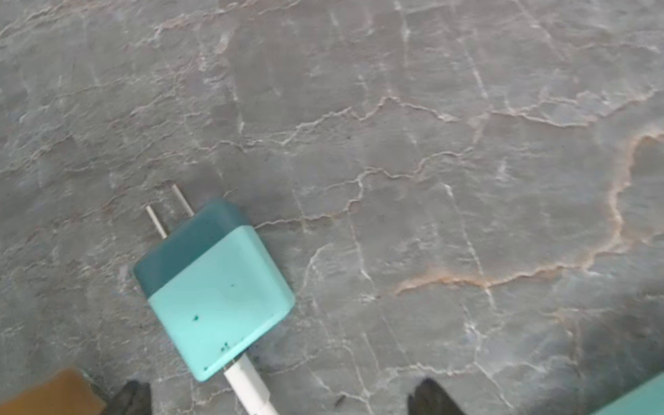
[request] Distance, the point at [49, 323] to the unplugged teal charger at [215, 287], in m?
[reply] I'd say 0.083 m.
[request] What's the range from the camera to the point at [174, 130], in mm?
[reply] 185 mm from the camera.
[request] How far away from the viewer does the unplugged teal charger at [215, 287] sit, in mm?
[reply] It's about 155 mm away.
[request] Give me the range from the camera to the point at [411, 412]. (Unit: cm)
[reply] Around 10.3 cm.
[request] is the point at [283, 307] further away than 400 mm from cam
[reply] nope
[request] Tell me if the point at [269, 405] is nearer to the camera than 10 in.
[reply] yep
